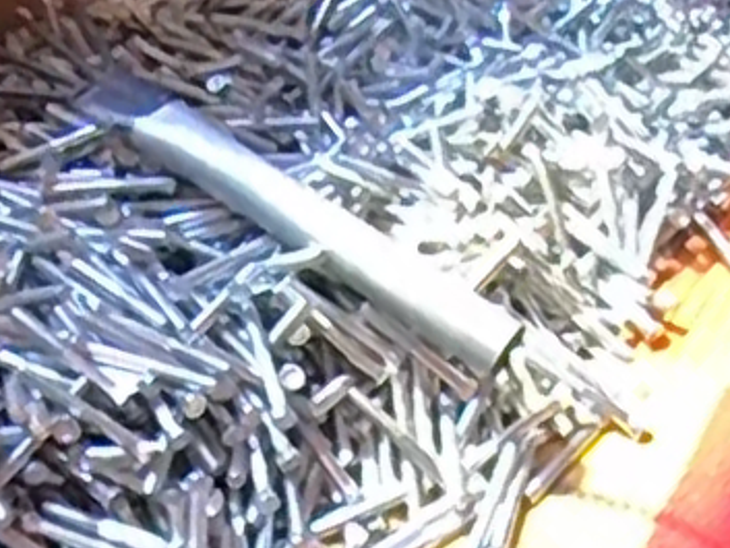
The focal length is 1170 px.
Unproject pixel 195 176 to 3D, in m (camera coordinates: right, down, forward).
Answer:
(-0.072, -0.041, 0.496)

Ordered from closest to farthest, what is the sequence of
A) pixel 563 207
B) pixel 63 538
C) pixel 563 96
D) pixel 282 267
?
pixel 63 538
pixel 282 267
pixel 563 207
pixel 563 96

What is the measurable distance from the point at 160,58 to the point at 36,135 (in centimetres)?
11.9

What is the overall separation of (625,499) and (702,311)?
130 mm

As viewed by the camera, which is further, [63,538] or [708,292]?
[708,292]

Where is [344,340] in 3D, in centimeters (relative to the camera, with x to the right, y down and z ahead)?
(-0.8, 2.7, 47.8)

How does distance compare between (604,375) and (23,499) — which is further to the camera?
(604,375)

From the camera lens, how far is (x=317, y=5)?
701 millimetres

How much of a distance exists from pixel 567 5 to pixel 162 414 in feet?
1.35

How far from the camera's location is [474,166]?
565 millimetres

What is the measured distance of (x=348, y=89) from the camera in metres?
0.67

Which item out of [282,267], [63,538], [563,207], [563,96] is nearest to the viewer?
[63,538]

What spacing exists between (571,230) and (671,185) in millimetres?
58

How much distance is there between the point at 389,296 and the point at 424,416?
0.176ft

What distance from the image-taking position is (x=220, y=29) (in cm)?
65.8

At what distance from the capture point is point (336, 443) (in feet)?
1.58

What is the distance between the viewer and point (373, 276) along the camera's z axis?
1.522 ft

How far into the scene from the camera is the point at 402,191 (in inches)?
21.41

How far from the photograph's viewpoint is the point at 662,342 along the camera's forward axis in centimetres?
53.6

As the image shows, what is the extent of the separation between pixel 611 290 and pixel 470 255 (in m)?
0.07

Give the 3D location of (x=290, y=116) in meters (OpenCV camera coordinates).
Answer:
(-0.042, -0.087, 0.656)

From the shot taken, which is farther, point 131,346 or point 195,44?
point 195,44

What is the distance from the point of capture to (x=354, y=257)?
1.533ft
